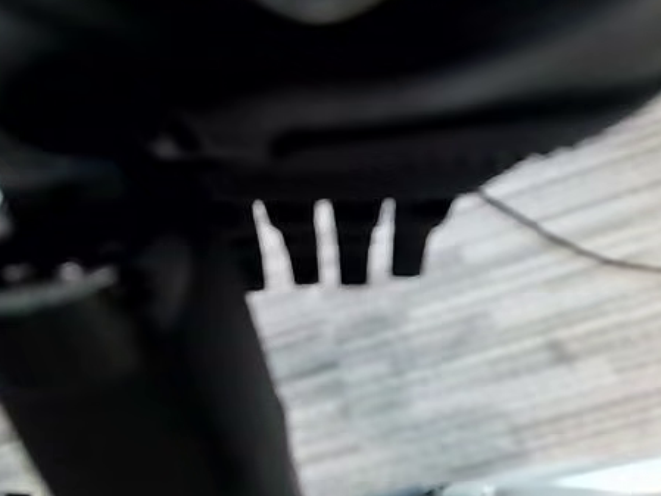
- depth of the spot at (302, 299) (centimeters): 66.9
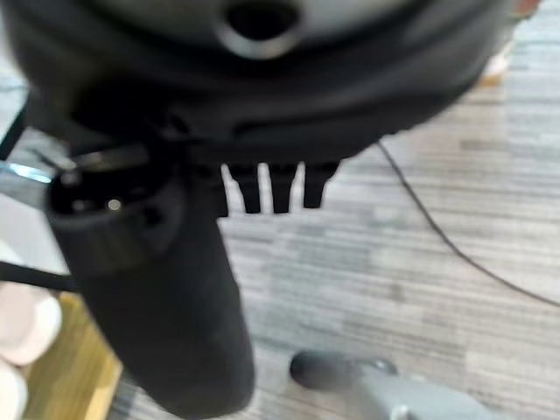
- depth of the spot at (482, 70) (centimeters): 6.5
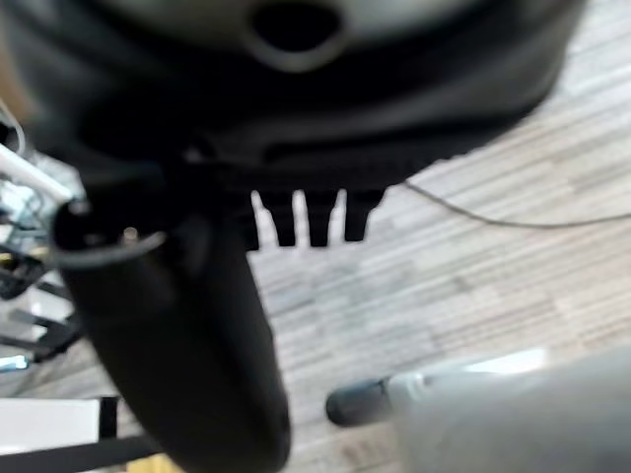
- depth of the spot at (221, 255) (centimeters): 6.8
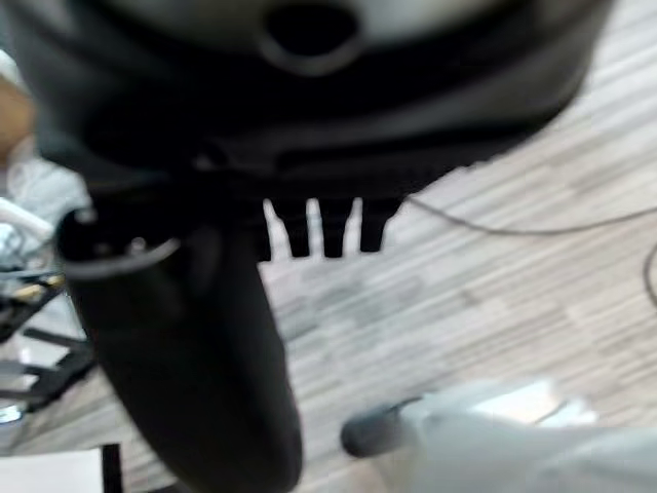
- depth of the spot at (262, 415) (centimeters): 7.9
